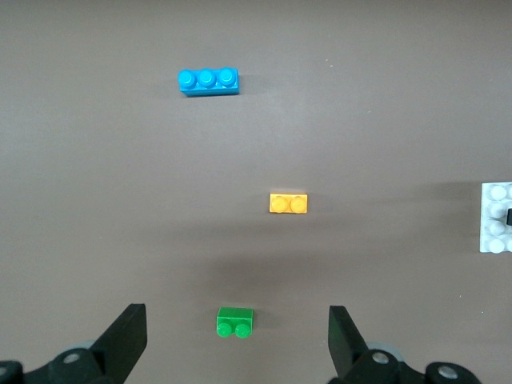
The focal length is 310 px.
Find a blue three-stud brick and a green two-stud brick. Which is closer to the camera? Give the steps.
Blue three-stud brick: pixel (206, 82), depth ≈ 48.7 cm
Green two-stud brick: pixel (234, 320), depth ≈ 54.9 cm
Compare the depths: 48.7 < 54.9
Closer: blue three-stud brick
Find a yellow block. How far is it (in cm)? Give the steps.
Location: (283, 203)
Edge pixels: (270, 203), (306, 203)
Span in the image = 306 - 270 = 36 px
Real span ≈ 6.0 cm
Depth = focal length · real span / span in the image = 310 · 6.0 / 36 = 51.7 cm
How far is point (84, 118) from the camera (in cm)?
54.1
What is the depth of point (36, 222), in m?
0.56
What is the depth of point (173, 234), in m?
0.56
